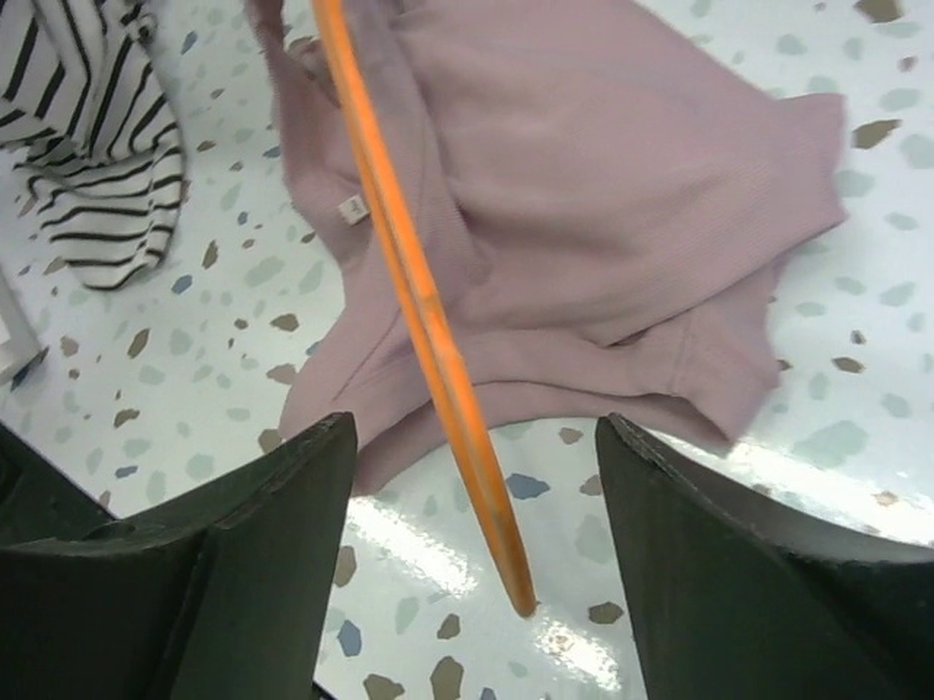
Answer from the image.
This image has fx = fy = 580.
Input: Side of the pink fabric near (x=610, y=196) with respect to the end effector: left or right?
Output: Right.
